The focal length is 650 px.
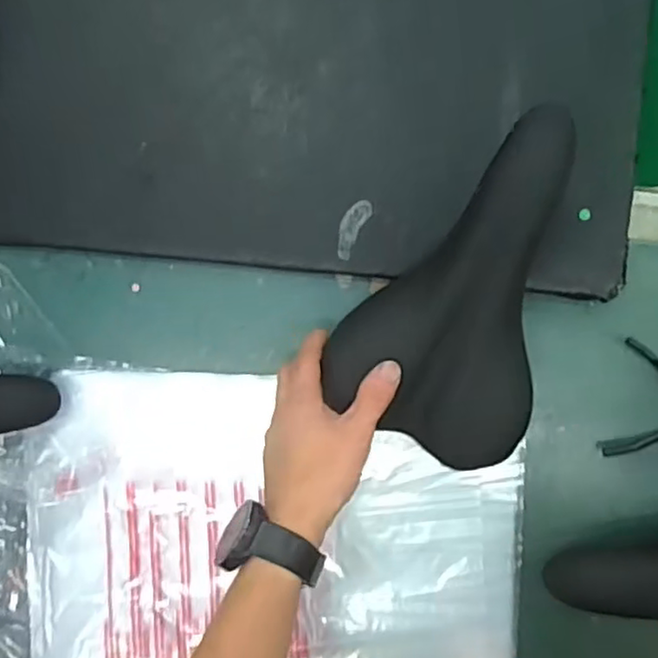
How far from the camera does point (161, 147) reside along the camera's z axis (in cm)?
53.3

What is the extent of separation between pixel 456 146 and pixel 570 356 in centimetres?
19.2

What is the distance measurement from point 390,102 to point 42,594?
511 millimetres

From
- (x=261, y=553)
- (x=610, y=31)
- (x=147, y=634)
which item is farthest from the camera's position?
(x=147, y=634)

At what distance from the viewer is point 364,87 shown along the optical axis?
1.705 ft

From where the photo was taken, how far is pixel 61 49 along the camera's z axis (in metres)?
0.53

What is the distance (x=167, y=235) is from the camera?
0.55m

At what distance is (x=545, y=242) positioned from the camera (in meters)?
0.51

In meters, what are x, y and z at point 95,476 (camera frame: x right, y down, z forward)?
(-0.202, 0.128, 0.563)

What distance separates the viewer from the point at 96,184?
542 millimetres

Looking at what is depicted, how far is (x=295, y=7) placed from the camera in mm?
519

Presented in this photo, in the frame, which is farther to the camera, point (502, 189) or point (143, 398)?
point (143, 398)

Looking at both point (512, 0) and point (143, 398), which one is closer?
point (512, 0)

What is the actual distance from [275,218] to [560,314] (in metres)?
0.24

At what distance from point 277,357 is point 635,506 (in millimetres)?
319

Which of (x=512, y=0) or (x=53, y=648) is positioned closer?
(x=512, y=0)

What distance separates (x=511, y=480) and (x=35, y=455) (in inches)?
15.99

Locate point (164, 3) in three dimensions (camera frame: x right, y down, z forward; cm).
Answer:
(-13.3, -26.4, 52.8)

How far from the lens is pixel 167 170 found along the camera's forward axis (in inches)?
21.10

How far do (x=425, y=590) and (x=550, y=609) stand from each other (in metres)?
0.10

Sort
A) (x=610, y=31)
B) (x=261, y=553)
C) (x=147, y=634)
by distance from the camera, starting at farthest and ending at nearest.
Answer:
(x=147, y=634) > (x=610, y=31) > (x=261, y=553)

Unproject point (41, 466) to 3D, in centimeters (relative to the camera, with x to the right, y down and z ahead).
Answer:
(-24.7, 11.8, 55.8)

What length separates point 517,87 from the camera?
502mm
